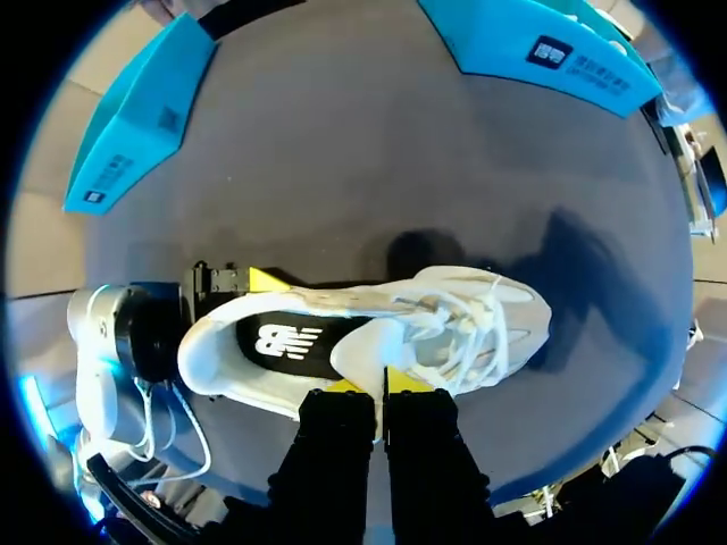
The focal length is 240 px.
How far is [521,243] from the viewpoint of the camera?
0.208 meters

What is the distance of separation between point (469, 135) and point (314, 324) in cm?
23.8

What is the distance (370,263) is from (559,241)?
0.677 ft

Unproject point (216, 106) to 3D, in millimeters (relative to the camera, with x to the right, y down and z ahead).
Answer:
(-241, -256, 219)

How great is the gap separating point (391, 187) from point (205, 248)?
0.224 m

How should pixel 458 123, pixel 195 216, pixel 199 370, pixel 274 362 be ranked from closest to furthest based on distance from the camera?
1. pixel 199 370
2. pixel 274 362
3. pixel 458 123
4. pixel 195 216

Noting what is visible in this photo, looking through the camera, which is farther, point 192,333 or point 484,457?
point 484,457

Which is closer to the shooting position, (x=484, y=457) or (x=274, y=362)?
(x=274, y=362)

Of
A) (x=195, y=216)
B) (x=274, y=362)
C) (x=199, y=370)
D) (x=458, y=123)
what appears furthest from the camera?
(x=195, y=216)

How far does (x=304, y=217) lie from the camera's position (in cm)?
21.9

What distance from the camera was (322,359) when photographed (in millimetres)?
184

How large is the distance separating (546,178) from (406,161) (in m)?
0.162

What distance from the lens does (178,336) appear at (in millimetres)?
163

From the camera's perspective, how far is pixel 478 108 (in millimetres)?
202

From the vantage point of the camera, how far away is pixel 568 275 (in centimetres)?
20.6

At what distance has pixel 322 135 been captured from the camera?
0.214m

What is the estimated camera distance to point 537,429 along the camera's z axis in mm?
215

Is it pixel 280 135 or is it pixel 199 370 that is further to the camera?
pixel 280 135

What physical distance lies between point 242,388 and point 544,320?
236 mm

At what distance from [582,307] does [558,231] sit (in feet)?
0.316

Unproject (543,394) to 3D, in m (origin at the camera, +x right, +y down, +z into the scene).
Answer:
(0.197, 0.139, 0.213)

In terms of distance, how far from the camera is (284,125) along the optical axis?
0.215 metres

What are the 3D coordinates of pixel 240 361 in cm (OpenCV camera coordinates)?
(-11.9, 7.0, 17.1)
